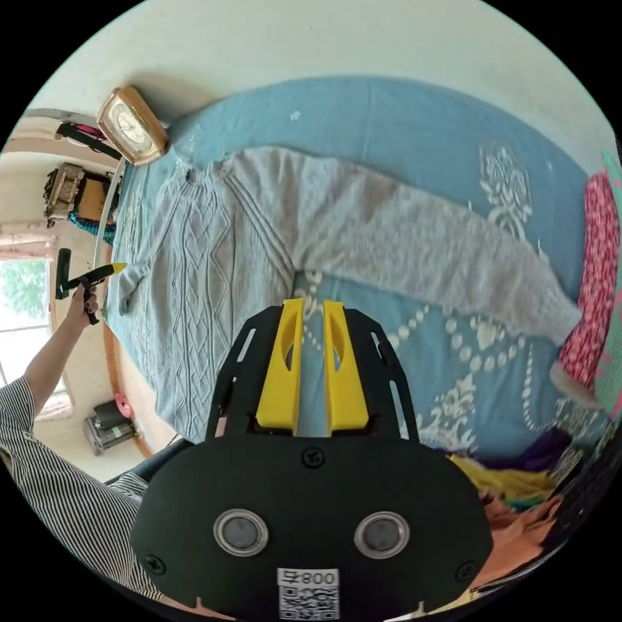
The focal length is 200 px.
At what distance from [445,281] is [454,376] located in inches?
7.46

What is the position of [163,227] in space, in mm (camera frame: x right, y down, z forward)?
(-557, -308, 574)

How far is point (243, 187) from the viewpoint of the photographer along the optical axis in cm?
41.4

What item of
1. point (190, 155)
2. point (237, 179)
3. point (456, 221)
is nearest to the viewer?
point (456, 221)

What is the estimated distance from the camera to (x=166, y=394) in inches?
25.42

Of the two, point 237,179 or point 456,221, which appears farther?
point 237,179

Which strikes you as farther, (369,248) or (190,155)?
(190,155)

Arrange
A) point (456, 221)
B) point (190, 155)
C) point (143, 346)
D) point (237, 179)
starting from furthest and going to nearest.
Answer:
1. point (143, 346)
2. point (190, 155)
3. point (237, 179)
4. point (456, 221)

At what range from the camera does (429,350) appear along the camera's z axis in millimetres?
331

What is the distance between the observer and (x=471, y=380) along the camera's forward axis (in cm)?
30.2

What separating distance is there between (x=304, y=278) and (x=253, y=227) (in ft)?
0.55

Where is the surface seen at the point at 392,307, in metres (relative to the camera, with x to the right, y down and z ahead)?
(0.154, -0.007, 0.351)

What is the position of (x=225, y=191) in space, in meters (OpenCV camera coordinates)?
(-0.230, -0.317, 0.437)

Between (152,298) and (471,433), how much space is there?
108.3 cm

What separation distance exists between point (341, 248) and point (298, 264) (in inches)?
3.76

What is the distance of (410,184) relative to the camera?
12.05 inches

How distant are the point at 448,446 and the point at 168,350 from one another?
926 mm

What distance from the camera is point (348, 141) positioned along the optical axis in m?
0.33

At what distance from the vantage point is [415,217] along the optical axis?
312mm

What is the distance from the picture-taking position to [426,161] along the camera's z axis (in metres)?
0.28

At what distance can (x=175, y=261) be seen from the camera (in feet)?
1.80

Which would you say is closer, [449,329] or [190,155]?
[449,329]

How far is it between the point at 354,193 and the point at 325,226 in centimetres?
9.1
